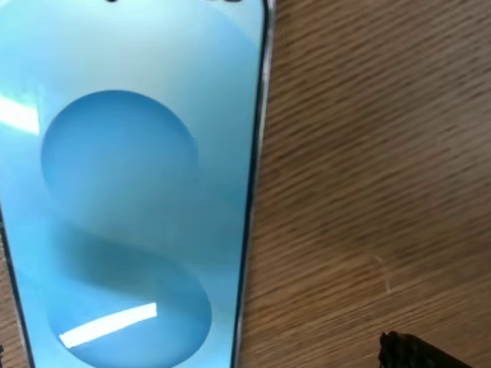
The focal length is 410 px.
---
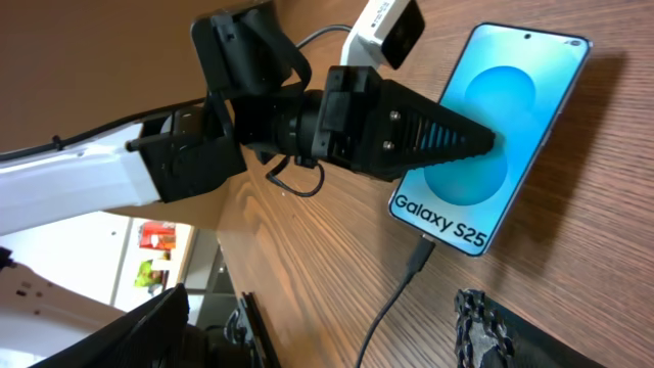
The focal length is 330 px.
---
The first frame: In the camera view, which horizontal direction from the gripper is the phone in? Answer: left
